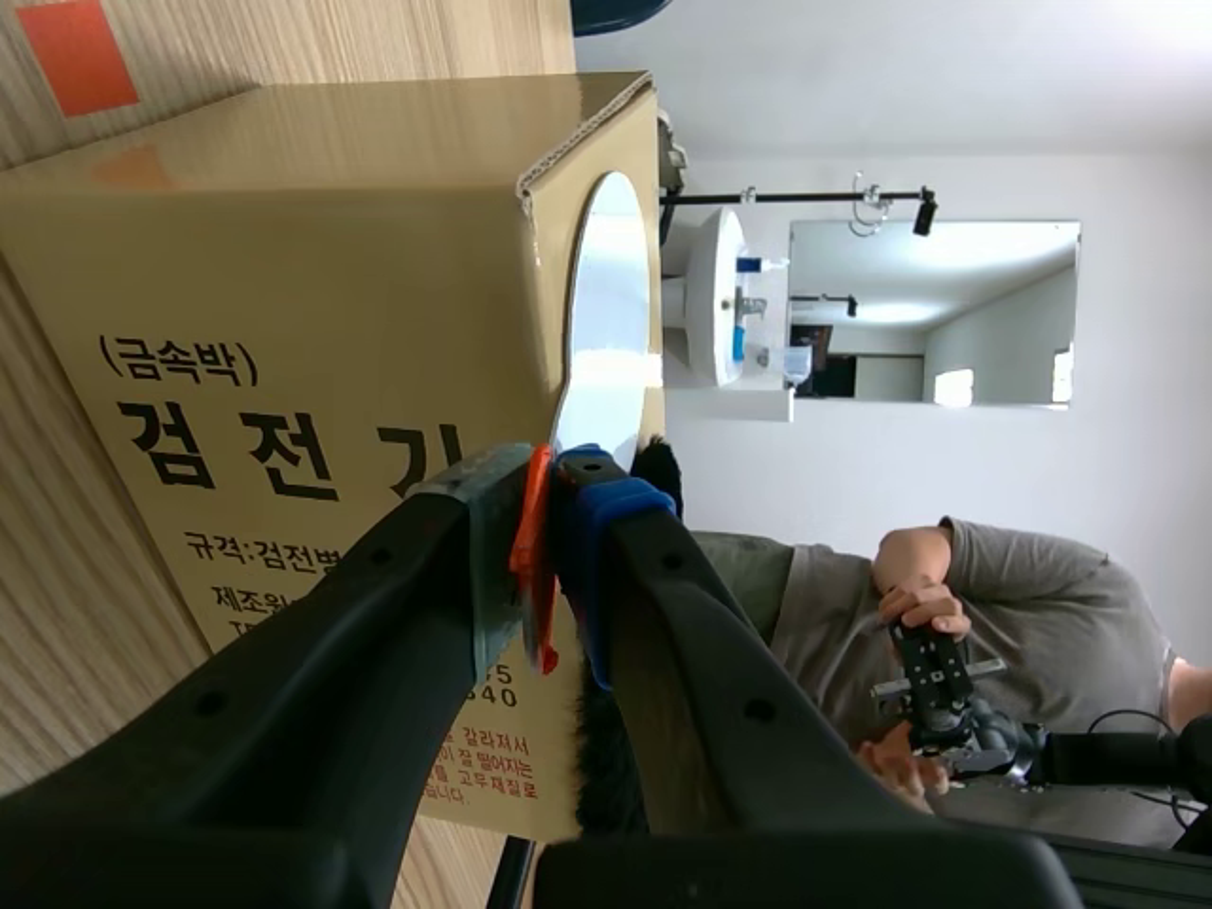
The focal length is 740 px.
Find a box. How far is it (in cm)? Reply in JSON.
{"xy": [296, 288], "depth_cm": 11.8}
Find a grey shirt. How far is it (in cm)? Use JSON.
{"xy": [1053, 606], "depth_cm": 89.3}
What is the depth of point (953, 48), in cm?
167.6
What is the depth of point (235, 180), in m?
0.11
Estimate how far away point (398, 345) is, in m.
0.12
